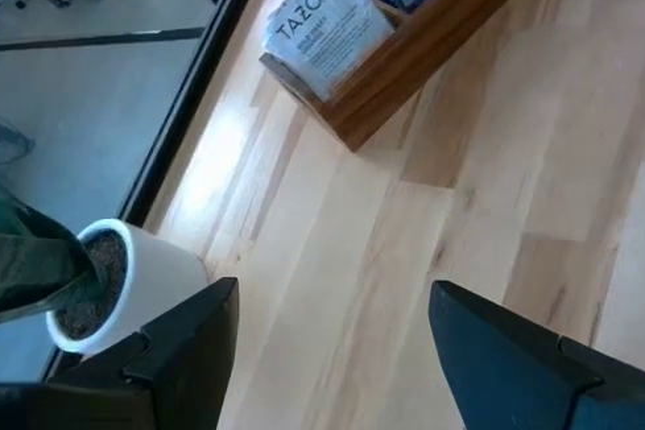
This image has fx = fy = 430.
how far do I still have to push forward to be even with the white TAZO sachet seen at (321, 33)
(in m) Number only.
0.204
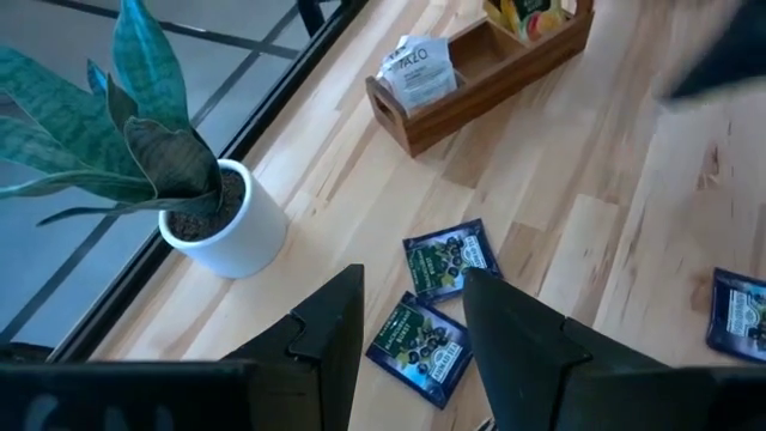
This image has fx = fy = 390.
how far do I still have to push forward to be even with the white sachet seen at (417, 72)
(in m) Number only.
0.316
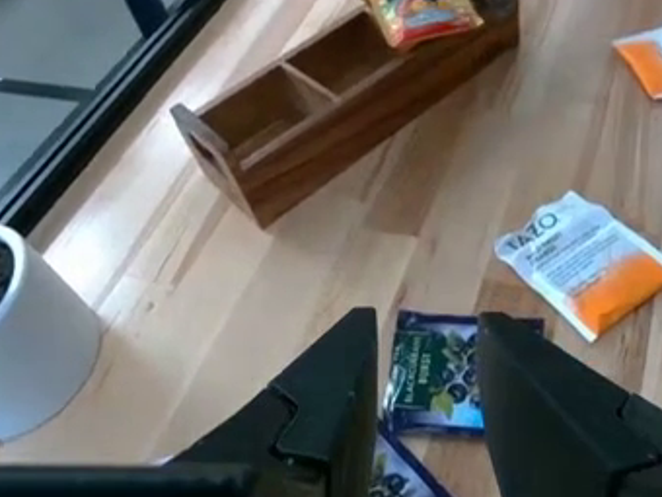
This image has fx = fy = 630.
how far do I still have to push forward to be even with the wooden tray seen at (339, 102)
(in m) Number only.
0.298
